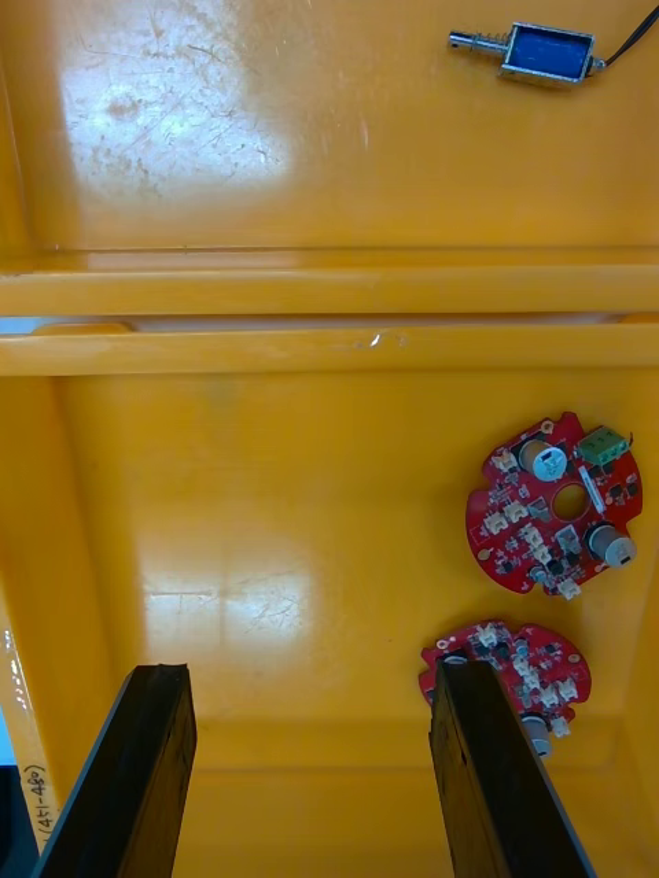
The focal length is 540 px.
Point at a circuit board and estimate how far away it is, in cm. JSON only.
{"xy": [515, 531], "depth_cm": 26.3}
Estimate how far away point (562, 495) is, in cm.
26.5
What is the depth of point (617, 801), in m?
0.31
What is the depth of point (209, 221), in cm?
23.3
